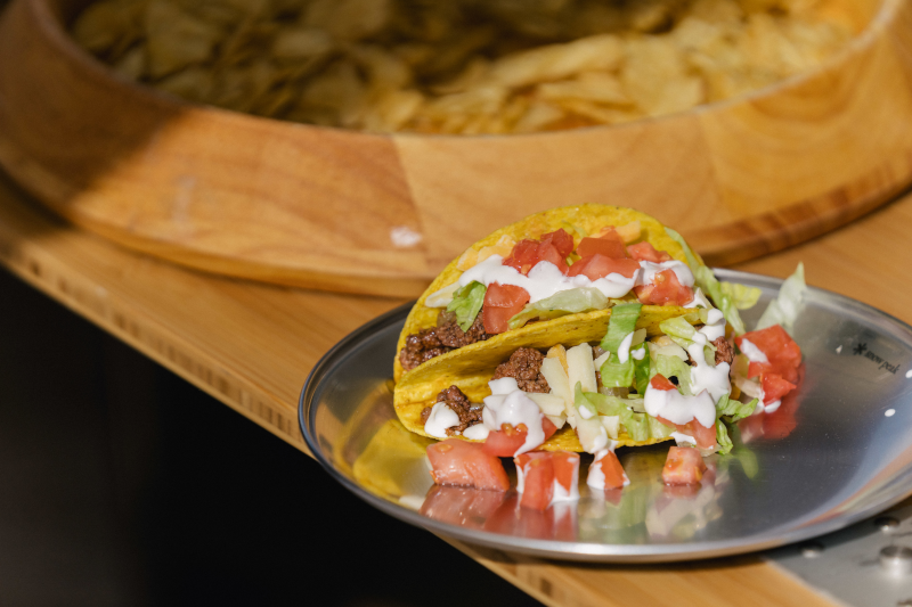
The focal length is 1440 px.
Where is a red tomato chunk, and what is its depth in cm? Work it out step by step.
Pixel: (466, 466)
Endpoints: (428, 453), (509, 480)
Span in the image = √((509 - 428)² + (480 - 453)²) = 85 px
Real span ≈ 2.9 cm
Depth = focal length × real span / span in the image = 1440 × 2.9 / 85 = 49.1 cm
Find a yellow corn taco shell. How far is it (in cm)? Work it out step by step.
Pixel: (530, 335)
Endpoints: (396, 403), (660, 226)
Span in the image = √((660 - 396)² + (403 - 226)²) = 318 px
Real span ≈ 11.8 cm
Depth = focal length × real span / span in the image = 1440 × 11.8 / 318 = 53.4 cm
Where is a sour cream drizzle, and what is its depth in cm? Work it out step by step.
Pixel: (559, 283)
Endpoints: (461, 278), (693, 280)
Span in the image = √((693 - 461)² + (280 - 278)²) = 232 px
Real span ≈ 8.5 cm
Depth = focal length × real span / span in the image = 1440 × 8.5 / 232 = 52.8 cm
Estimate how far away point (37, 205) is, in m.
0.71
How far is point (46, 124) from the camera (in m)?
0.71
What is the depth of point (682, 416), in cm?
50.2
